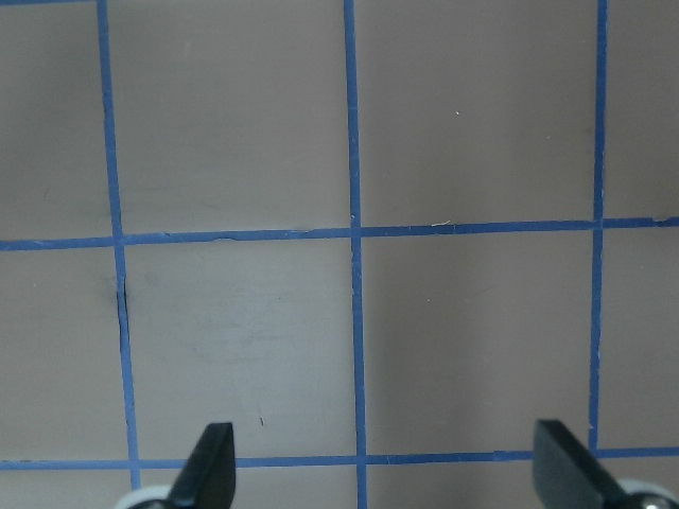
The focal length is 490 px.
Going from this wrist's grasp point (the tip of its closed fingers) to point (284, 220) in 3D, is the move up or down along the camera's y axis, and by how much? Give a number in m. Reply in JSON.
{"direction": "up", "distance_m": 0.092}

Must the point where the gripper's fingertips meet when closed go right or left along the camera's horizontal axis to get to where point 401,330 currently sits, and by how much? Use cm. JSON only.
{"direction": "right", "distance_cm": 4.6}

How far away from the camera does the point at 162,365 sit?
50.6 cm

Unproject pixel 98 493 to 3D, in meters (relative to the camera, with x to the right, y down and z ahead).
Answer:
(-0.262, 0.256, 0.520)

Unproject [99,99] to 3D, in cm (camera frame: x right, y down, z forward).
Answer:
(-24.1, -15.2, 48.3)

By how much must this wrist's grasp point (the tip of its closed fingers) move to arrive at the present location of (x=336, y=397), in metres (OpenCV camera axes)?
(-0.019, 0.090, 0.346)

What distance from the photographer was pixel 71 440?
515mm

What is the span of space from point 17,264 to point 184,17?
0.984ft

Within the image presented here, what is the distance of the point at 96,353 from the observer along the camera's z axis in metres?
0.51

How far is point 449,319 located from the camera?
497mm

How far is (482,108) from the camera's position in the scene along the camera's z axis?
478mm

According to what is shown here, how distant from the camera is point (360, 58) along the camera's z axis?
1.559ft

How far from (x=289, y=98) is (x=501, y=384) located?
0.36 meters

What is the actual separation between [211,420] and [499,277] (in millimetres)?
330

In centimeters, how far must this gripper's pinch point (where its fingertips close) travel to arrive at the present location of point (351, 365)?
34.8

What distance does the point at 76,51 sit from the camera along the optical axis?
47.9 centimetres

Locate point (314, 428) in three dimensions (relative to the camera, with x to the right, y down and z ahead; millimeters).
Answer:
(-31, 182, 510)

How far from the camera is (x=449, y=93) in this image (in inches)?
18.78

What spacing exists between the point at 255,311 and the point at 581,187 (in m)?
0.35

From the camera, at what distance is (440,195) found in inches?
19.14

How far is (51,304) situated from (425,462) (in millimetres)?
420

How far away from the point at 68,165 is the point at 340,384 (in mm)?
351
